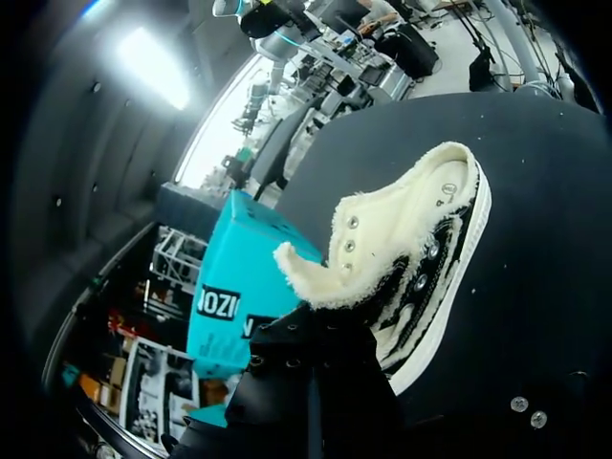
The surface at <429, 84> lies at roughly 1.26 m from the camera.
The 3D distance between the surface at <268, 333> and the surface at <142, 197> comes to 5.75 m.
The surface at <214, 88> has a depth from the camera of 3.55 m.
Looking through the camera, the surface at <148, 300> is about 2.68 m away.
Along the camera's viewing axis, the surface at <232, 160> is 4.57 m out.
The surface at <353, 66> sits 1.48 m from the camera.
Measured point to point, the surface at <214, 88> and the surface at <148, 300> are 4.96 m apart.
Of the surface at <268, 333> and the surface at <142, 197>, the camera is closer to the surface at <268, 333>.
